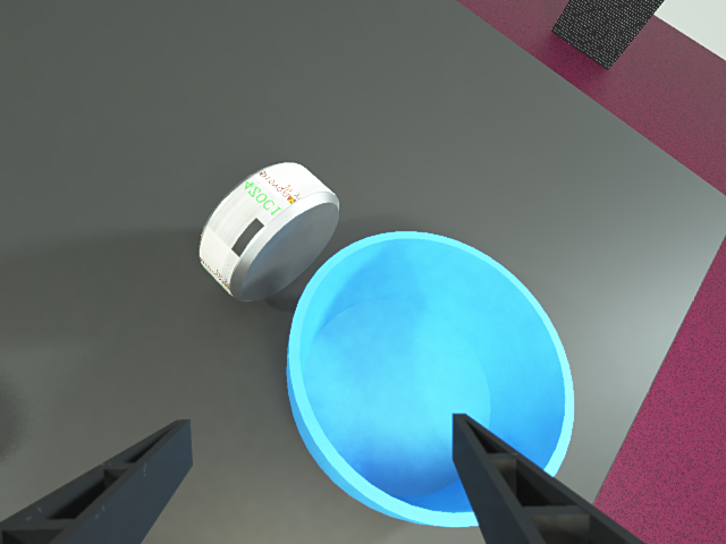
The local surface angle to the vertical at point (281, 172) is 77 deg.
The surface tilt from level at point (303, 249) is 90 deg.
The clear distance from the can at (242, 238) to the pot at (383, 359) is 2.4 cm.
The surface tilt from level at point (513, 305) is 88 deg.
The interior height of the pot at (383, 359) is 6.2 cm.
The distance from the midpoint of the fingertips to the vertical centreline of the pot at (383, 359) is 8.7 cm.
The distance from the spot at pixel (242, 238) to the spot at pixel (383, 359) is 12.0 cm.
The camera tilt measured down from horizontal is 56 deg.
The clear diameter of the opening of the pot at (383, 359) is 14.0 cm.
